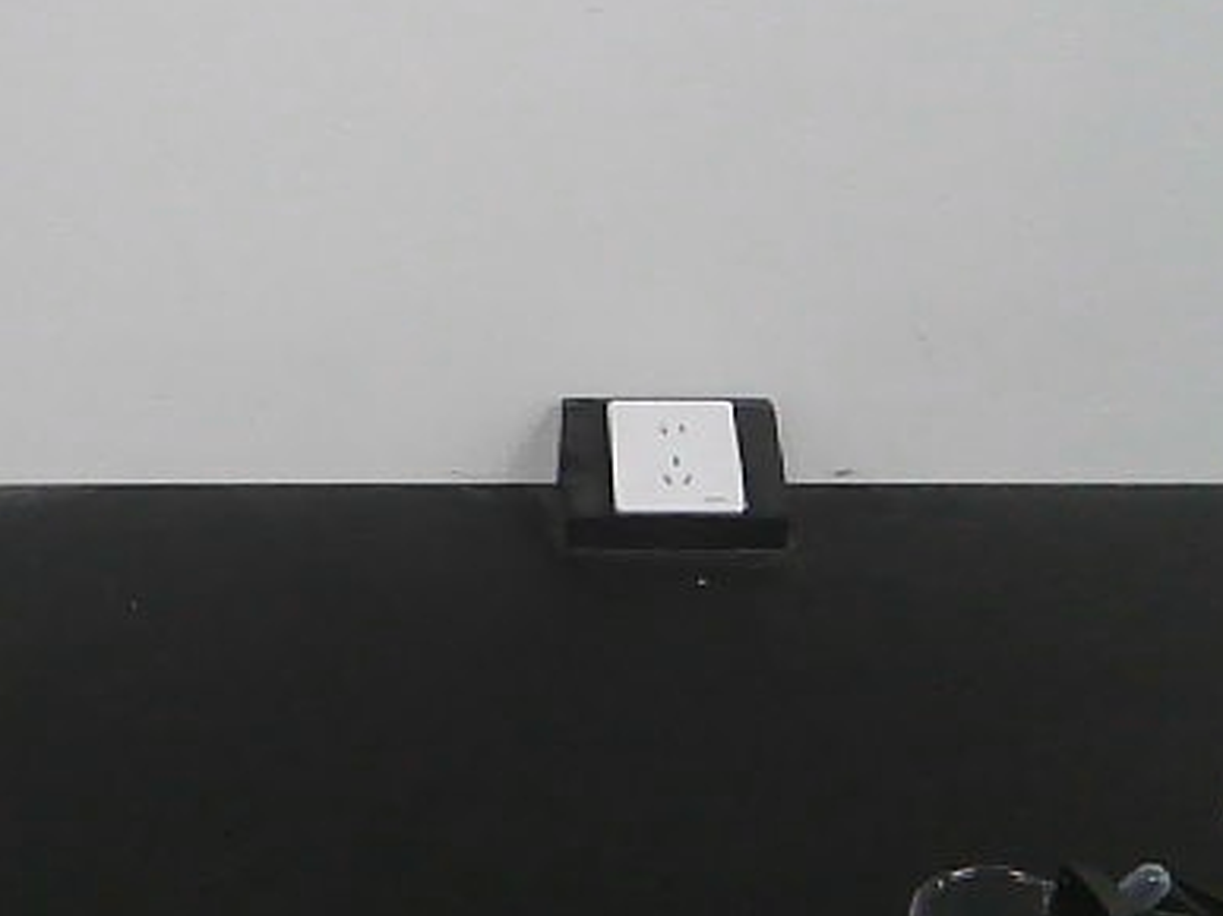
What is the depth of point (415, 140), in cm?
100.2
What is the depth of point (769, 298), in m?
1.045
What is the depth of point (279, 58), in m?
0.978
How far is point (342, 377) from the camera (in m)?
1.071
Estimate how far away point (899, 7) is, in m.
0.972
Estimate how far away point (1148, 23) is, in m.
0.982
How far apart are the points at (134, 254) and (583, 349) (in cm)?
30.9
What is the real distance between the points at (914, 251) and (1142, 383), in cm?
20.4
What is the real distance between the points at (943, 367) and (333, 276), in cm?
42.4
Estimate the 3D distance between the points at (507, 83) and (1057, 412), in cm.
45.5
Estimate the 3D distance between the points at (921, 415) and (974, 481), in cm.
6.7
